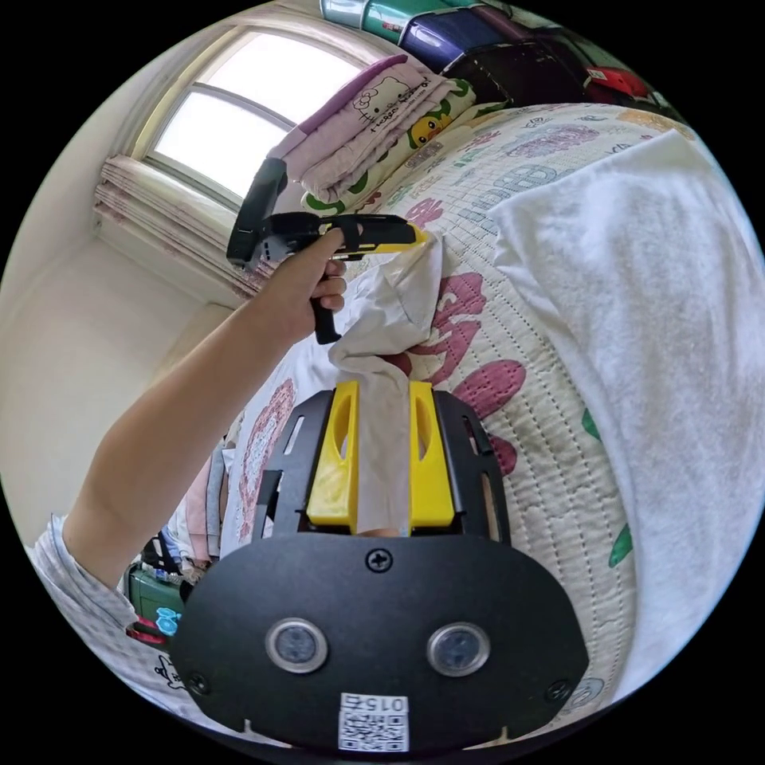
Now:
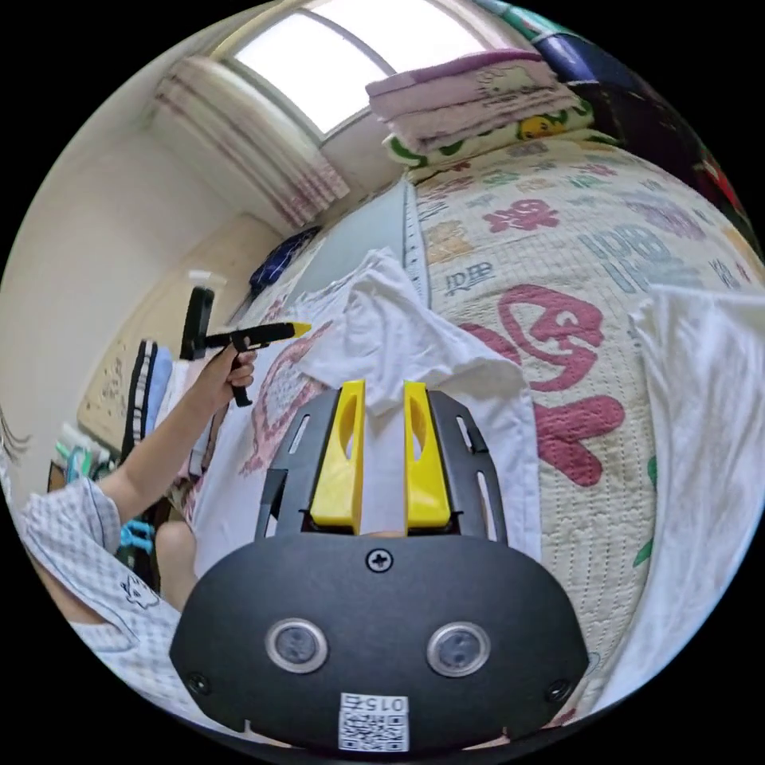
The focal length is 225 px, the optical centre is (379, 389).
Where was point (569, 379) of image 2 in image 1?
[451, 363]
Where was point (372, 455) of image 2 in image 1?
hidden
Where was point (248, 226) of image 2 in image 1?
[216, 314]
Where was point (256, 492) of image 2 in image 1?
hidden
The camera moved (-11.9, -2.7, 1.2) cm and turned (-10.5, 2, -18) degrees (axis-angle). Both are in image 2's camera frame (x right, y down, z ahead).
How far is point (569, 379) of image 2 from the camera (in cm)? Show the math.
Match in image 1: (451, 363)
Lens distortion: too large to triangulate
Depth: about 17.5 cm
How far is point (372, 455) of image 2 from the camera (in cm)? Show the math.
Match in image 1: hidden, so can't triangulate
Depth: about 24.6 cm
